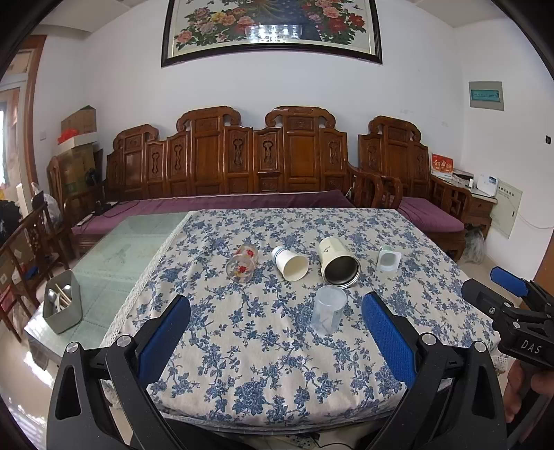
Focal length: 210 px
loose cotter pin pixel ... can't see any loose cotter pin
tumbler position in the image ... (338,263)
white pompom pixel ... not in frame
pixel of the paper cup ... (290,263)
